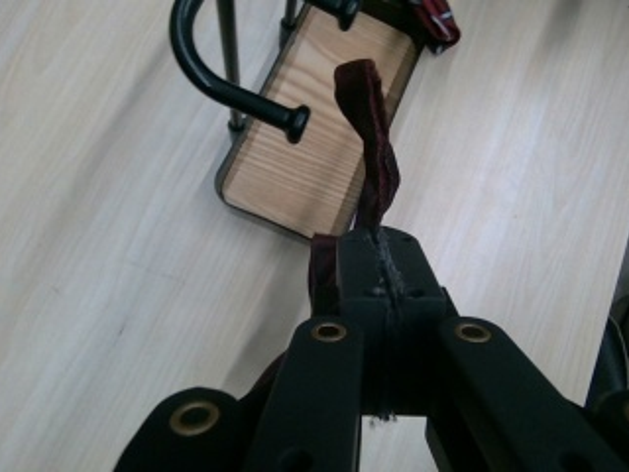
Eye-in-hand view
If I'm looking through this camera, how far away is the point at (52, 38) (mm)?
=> 334 millimeters
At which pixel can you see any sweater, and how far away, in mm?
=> sweater not found
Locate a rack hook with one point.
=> (236, 89)
